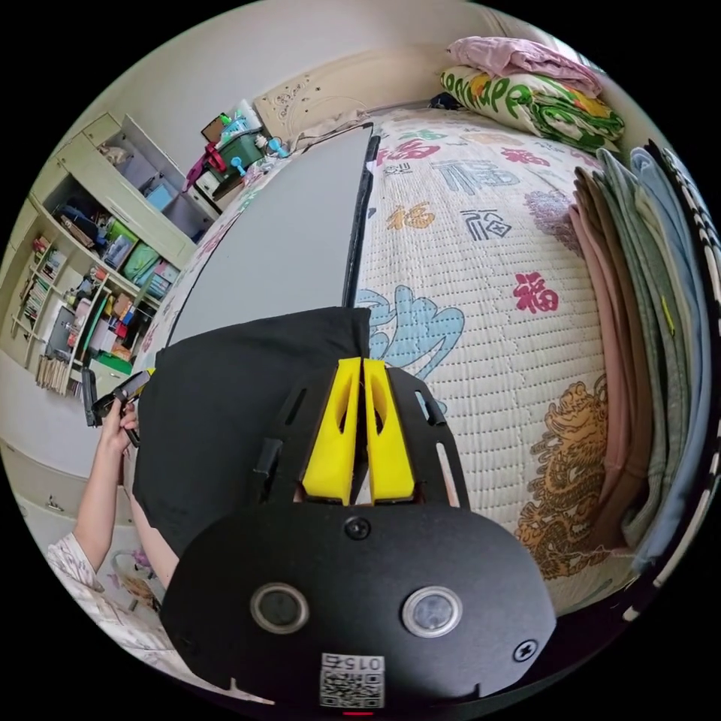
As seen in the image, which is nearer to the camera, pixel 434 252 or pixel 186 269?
pixel 434 252

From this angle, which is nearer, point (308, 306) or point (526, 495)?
point (526, 495)

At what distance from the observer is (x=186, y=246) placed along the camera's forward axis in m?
2.154

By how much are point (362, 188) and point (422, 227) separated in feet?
0.680

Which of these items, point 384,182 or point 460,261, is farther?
point 384,182

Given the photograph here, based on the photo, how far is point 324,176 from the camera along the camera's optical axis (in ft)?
1.593

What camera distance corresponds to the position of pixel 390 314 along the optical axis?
0.245 metres

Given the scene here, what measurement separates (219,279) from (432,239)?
483 mm

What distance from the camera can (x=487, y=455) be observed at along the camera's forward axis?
0.158 metres

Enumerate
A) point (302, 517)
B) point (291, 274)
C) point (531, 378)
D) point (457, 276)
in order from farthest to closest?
1. point (291, 274)
2. point (457, 276)
3. point (531, 378)
4. point (302, 517)

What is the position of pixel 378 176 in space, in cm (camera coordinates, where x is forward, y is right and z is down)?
(38.9, 5.0, -45.5)

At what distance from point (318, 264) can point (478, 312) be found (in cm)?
23.9

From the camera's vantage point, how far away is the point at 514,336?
0.183 m

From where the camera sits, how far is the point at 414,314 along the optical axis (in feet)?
0.767

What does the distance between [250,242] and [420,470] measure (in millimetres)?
606

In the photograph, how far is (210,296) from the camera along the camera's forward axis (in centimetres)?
41.5

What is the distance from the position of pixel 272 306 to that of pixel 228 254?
37.5 cm

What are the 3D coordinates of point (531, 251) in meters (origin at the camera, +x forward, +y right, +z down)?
(0.203, 0.233, -0.152)

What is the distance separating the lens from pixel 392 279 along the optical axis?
0.863 ft

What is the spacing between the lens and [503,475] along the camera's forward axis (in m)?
0.145

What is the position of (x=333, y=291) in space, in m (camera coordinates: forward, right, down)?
(0.271, -0.033, -0.098)

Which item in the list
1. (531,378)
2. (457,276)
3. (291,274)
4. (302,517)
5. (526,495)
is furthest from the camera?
(291,274)

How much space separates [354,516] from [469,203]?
426mm
